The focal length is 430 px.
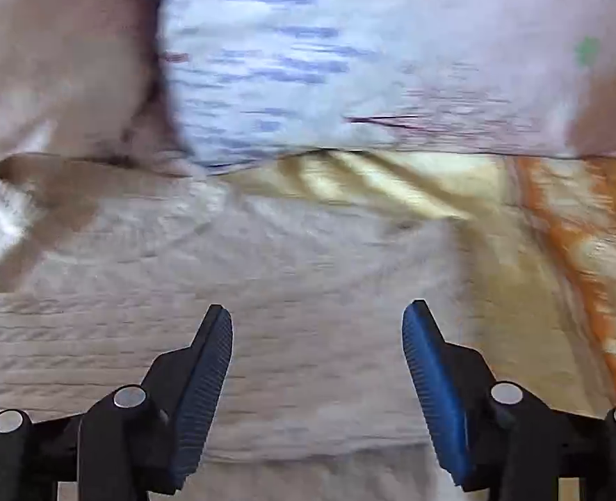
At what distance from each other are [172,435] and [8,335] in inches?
9.35

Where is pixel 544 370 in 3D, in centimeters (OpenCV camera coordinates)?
(12.5, 6.7, 19.7)

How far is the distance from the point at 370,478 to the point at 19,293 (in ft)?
0.84

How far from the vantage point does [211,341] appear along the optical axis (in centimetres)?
9.9

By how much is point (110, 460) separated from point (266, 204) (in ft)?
0.80

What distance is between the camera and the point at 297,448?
18.8 centimetres

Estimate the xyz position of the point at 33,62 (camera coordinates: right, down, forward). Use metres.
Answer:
(-0.192, -0.123, 0.229)

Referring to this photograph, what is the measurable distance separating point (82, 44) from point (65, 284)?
0.542ft

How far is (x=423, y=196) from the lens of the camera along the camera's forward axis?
28.6 centimetres

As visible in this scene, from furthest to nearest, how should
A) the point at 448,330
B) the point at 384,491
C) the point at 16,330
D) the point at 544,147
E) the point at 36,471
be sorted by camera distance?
the point at 544,147
the point at 16,330
the point at 448,330
the point at 384,491
the point at 36,471

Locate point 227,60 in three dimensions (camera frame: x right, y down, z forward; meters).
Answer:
(-0.054, -0.123, 0.256)

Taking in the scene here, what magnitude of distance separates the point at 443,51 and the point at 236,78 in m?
0.14

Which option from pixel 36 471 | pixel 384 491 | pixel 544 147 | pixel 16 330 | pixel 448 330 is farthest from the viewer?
pixel 544 147

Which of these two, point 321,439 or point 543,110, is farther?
point 543,110

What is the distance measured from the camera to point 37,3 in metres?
0.20

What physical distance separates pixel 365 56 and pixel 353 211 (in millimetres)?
104

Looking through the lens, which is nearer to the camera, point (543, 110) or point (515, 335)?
point (515, 335)

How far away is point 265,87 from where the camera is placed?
0.26 metres

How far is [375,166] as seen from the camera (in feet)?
1.00

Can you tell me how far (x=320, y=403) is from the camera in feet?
0.67

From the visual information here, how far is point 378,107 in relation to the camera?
0.849ft

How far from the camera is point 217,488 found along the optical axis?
0.575 feet
